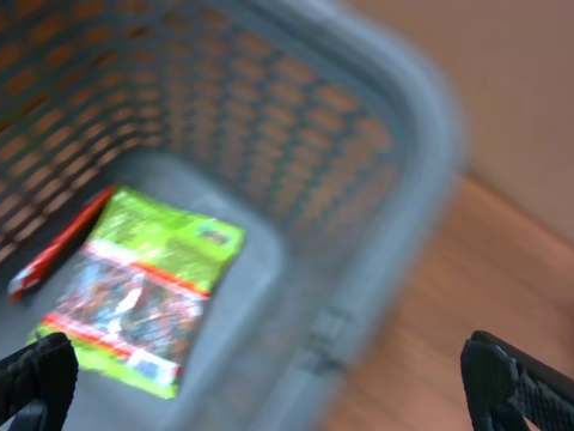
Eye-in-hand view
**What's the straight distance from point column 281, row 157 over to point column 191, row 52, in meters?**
0.109

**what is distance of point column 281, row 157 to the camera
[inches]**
13.1

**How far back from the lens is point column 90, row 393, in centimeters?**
34.3

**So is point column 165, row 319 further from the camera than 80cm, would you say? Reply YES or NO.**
NO.

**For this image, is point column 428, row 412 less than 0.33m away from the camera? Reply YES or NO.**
NO.

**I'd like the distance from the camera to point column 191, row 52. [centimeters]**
29.7

